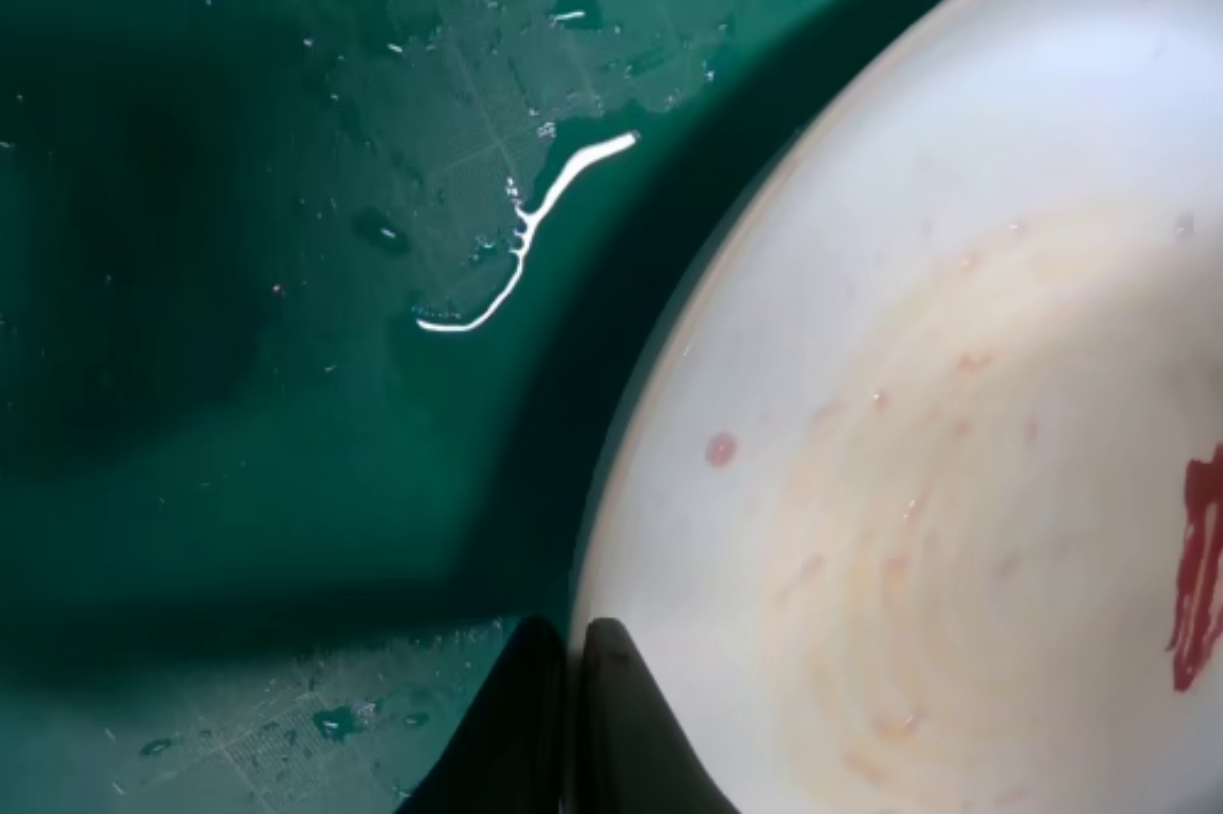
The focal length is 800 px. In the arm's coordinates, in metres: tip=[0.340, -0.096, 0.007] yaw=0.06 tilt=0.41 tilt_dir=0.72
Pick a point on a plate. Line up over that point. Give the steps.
Plate: pixel (959, 422)
Where the gripper would land: (536, 613)
Error right in the image ~ 0.063 m
Error up in the image ~ 0.022 m
Image right, in the arm's axes = (cos(yaw), sin(yaw)) = (cos(0.06), sin(0.06)) = (0.998, 0.060)
Image up, in the arm's axes = (-sin(yaw), cos(yaw)) = (-0.060, 0.998)
Move = error right * image right + error up * image up = 0.063 * (0.998, 0.060) + 0.022 * (-0.060, 0.998) = (0.062, 0.026) m
Target = tip + move = (0.340, -0.096) + (0.062, 0.026) = (0.402, -0.070) m
Length of the move = sqrt(0.062**2 + 0.026**2) = 0.067 m
Lined up already (within 0.02 m)? 0.067 >= 0.02, so no
